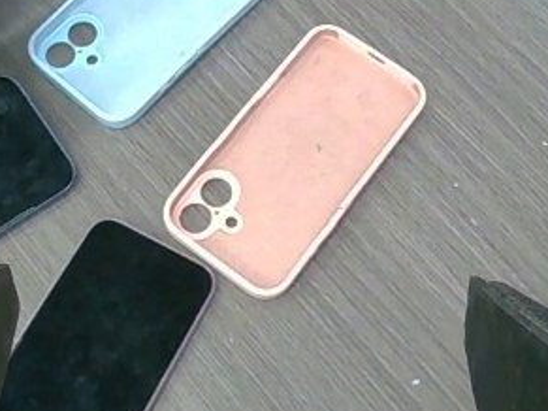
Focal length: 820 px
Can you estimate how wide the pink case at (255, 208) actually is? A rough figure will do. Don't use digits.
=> seventy-seven millimetres
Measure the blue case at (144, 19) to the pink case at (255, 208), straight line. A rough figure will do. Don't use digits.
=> one hundred thirty millimetres
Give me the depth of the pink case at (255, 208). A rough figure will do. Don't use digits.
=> four hundred twenty-two millimetres
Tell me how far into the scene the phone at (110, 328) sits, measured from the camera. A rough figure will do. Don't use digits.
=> three hundred ninety-two millimetres
